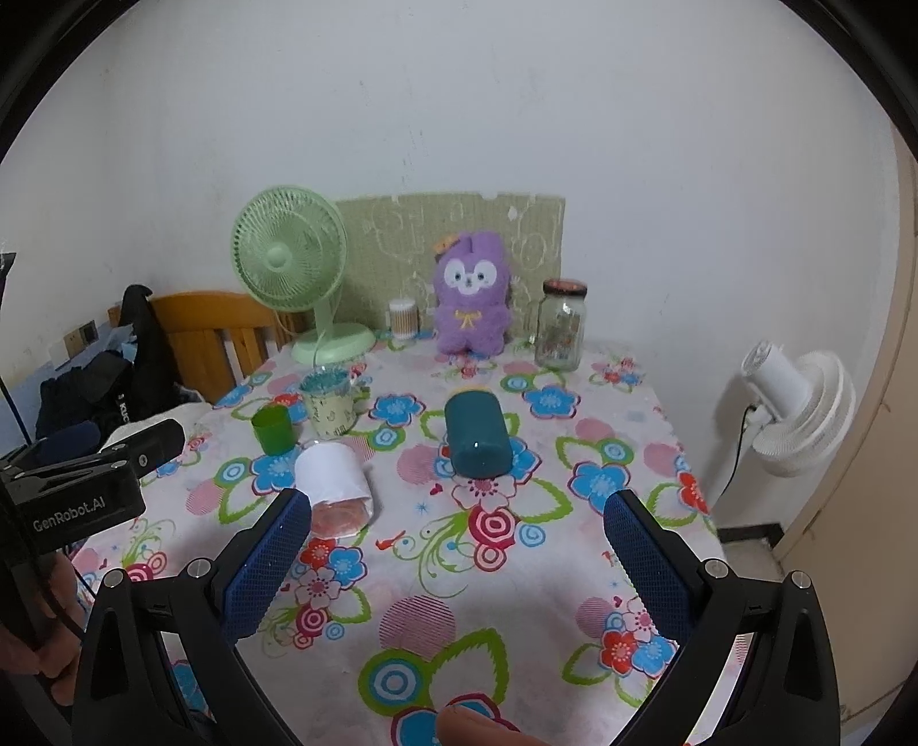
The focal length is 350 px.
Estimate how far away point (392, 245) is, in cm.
65.6
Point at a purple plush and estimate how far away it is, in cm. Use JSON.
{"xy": [473, 317], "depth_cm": 59.1}
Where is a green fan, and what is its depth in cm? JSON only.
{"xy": [288, 234], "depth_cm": 45.8}
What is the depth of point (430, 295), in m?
0.697
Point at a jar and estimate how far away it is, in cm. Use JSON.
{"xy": [556, 325], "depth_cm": 53.2}
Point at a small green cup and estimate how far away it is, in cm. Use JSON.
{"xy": [272, 426], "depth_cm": 37.8}
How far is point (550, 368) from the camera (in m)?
0.577
